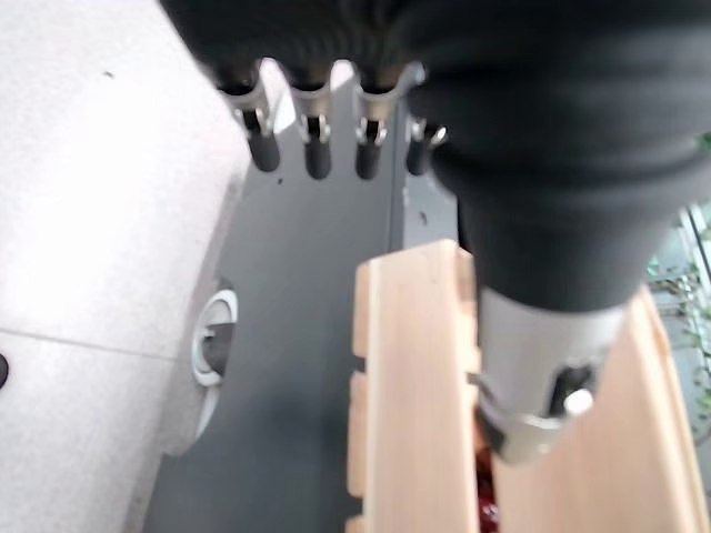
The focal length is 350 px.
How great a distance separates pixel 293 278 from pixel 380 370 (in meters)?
0.234

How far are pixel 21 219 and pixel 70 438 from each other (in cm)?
27.8

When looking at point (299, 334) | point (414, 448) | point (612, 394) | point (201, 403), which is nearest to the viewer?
point (612, 394)

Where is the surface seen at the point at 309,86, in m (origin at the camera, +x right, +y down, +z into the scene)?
(-0.019, -0.073, 0.126)

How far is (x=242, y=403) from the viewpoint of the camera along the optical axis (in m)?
0.358

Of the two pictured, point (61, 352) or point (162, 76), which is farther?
point (162, 76)

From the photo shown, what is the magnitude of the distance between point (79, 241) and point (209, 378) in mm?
259

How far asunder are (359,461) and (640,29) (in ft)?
0.554

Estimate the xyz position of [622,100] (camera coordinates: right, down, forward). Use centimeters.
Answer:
(3.2, -2.3, 4.3)

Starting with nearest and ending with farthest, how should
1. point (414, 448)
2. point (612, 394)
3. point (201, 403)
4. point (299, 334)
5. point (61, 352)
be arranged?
point (612, 394)
point (414, 448)
point (299, 334)
point (61, 352)
point (201, 403)

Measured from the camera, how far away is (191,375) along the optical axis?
0.541 meters

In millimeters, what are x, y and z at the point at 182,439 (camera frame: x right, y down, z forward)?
(-263, 225, 507)

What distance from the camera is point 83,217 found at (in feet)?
1.591

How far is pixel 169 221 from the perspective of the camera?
1.905 feet

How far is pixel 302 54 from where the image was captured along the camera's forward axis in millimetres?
76

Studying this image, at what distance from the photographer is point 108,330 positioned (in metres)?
0.473

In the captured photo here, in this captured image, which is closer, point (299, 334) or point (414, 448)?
point (414, 448)

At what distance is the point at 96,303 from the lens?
1.542 feet

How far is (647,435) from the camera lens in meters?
0.106

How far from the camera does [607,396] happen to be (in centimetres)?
11.7

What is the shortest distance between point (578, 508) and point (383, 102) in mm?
154
